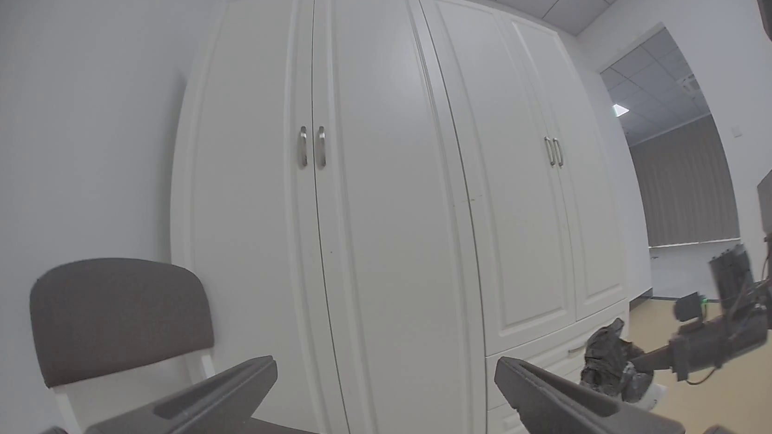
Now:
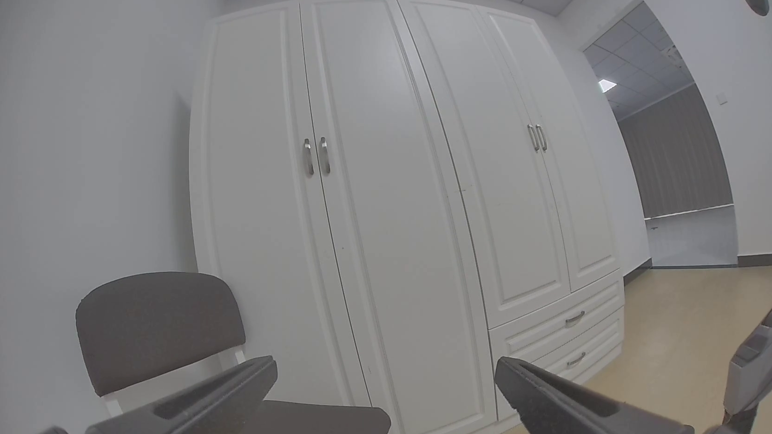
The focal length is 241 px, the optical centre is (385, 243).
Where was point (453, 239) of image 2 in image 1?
[456, 253]
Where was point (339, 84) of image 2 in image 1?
[346, 73]
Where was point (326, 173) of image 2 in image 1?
[321, 166]
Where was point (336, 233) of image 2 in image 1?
[325, 235]
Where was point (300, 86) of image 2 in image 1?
[304, 72]
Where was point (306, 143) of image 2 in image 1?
[302, 132]
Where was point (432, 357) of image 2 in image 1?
[421, 381]
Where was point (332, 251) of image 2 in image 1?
[319, 254]
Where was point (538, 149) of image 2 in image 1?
[554, 164]
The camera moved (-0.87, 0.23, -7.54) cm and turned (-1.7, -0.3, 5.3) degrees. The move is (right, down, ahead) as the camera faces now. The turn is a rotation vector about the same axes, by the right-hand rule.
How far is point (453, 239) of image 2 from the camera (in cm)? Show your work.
In image 1: (456, 253)
Lens distortion: small
With the camera's turn undone = (456, 253) rotated by (1.7, 0.3, -5.3) degrees = (458, 239)
Disparity in x = 458 - 453 = 5 px, too small to triangulate
Depth by eye ≈ 69.6 cm
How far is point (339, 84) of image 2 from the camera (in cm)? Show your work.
In image 1: (346, 73)
Lens distortion: too large to triangulate
Depth by eye ≈ 67.0 cm
